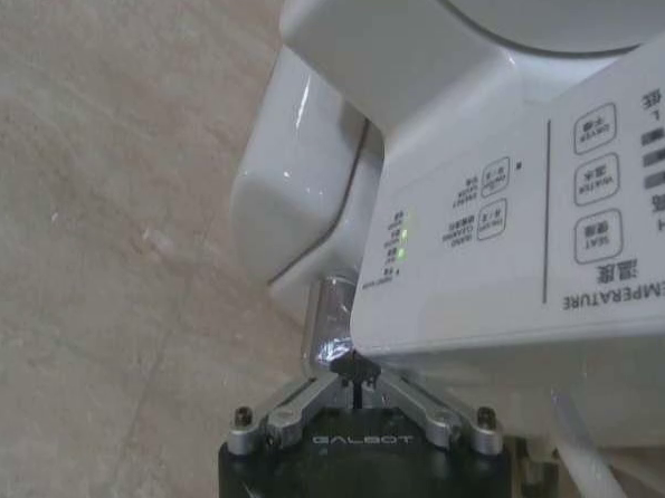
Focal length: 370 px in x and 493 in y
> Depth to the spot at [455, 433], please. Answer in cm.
11.4 centimetres.
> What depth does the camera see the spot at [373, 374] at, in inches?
6.2 inches.
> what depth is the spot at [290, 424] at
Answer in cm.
11.6 centimetres.
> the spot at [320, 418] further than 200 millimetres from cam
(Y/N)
N.
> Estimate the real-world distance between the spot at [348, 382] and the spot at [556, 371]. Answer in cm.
7.9 centimetres.
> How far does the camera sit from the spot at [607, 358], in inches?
3.8 inches.
